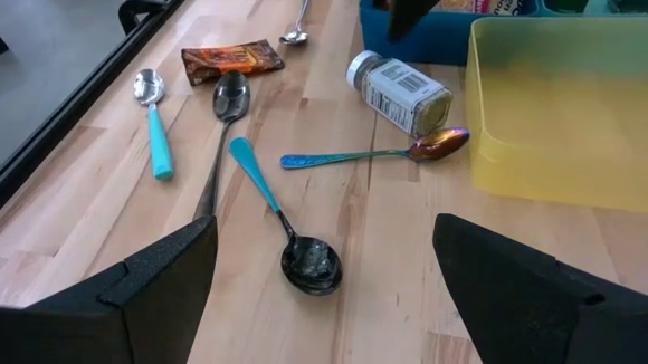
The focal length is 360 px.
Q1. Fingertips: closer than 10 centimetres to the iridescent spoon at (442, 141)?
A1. Nope.

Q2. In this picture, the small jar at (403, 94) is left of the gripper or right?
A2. Easy: right.

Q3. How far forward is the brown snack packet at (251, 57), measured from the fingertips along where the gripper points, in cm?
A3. Estimated 40 centimetres.

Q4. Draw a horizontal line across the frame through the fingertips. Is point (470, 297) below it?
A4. Yep.

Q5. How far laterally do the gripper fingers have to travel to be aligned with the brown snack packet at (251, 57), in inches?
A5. Roughly 3 inches to the left.

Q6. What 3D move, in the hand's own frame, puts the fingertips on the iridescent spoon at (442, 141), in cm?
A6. Move 12 centimetres to the right, 3 centimetres down and 21 centimetres forward.

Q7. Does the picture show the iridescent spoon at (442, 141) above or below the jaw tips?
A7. In the picture, the iridescent spoon at (442, 141) is above the jaw tips.

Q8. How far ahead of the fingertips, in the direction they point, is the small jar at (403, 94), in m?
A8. The small jar at (403, 94) is 0.25 metres ahead.

